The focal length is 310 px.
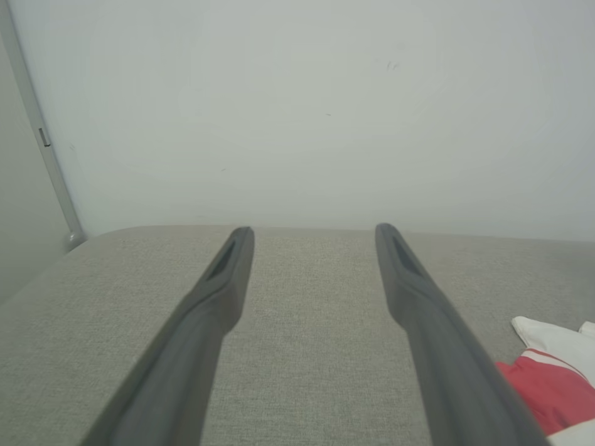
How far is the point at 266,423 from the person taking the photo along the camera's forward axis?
232 millimetres

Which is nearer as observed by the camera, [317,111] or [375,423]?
[375,423]

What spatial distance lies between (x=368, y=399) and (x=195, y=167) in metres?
0.540

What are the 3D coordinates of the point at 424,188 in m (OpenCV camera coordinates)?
(0.262, -0.071, 0.616)

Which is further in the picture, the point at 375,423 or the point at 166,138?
the point at 166,138

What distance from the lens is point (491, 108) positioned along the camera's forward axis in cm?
53.4

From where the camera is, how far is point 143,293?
362mm

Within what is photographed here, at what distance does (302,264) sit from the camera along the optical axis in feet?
1.326

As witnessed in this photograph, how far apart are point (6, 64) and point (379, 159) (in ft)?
2.208

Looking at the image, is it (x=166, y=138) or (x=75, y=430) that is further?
(x=166, y=138)

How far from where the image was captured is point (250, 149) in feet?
2.016

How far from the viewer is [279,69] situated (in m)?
0.543

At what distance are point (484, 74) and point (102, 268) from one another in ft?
2.209

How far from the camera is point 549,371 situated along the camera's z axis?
0.230 meters

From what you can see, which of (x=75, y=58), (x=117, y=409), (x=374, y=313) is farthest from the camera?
(x=75, y=58)

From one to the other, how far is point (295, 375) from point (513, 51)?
2.031 feet

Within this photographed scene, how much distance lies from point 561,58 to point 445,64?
0.697 ft

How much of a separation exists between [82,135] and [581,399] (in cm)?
81.7

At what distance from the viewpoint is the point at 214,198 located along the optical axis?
26.43 inches

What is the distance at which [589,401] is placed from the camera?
19.3 cm

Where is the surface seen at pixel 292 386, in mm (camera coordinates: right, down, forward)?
(-4, 133, 256)

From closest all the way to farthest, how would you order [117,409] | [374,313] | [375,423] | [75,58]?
[117,409] < [375,423] < [374,313] < [75,58]

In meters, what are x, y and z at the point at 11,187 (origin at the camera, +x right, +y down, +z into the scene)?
(-0.501, -0.062, 0.568)
